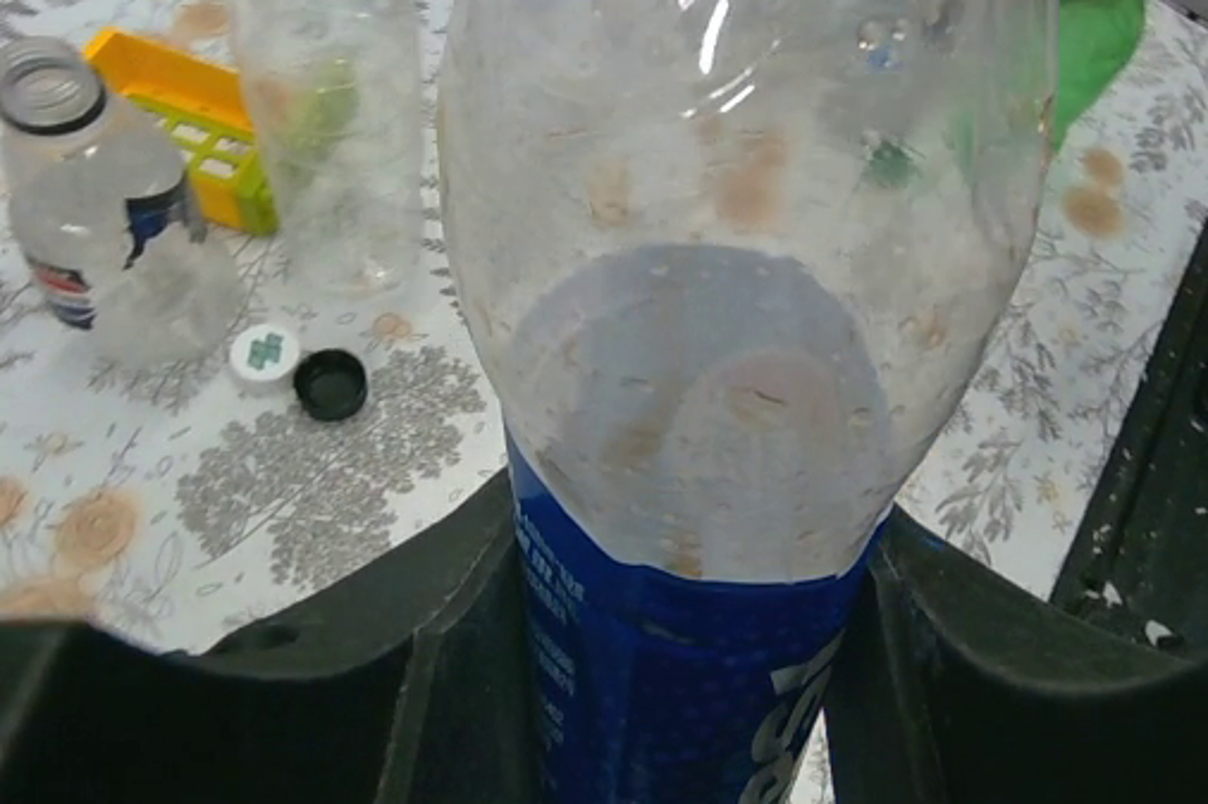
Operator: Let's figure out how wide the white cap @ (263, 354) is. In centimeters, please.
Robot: 3 centimeters
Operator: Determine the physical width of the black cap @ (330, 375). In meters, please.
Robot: 0.03 meters
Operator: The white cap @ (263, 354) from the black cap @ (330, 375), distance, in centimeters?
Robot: 3 centimeters
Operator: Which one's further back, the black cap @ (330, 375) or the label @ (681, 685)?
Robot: the black cap
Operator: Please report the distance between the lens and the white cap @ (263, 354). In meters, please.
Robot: 0.40 meters
